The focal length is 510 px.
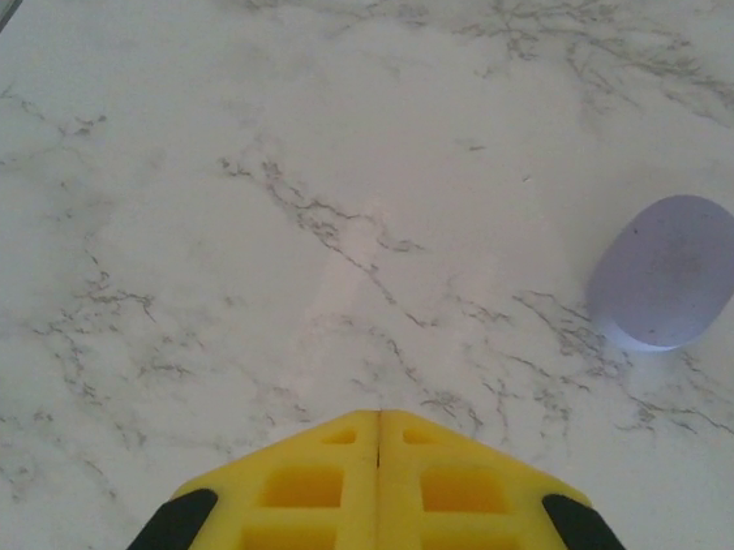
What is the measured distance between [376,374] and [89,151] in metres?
0.17

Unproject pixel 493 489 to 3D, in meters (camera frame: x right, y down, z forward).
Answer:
(0.017, 0.029, 0.068)

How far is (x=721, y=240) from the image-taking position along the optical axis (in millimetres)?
173

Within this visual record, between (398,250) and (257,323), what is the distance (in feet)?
0.21

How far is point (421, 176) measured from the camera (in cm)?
21.8

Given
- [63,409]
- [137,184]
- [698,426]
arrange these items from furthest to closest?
[137,184] → [63,409] → [698,426]

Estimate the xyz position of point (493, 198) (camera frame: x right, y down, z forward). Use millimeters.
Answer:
(53, -32, 212)

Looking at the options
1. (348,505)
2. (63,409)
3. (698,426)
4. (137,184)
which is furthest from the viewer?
(137,184)

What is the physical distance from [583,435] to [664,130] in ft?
0.43

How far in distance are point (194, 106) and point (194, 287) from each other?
86mm

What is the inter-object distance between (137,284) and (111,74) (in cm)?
10.7

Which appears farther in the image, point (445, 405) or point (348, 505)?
point (445, 405)

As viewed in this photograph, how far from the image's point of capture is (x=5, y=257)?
0.748ft

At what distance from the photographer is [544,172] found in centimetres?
21.3

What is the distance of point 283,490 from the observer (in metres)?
0.07

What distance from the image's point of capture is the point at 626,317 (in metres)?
0.17

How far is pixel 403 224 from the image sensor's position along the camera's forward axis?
21.3cm

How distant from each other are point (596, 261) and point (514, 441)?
3.07 inches

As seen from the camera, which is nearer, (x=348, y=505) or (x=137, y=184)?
(x=348, y=505)

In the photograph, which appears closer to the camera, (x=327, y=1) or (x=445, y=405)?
(x=445, y=405)

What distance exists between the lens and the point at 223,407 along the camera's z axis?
203 mm

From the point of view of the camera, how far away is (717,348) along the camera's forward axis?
0.621ft

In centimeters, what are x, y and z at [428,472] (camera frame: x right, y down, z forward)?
(0.9, 2.8, 7.0)
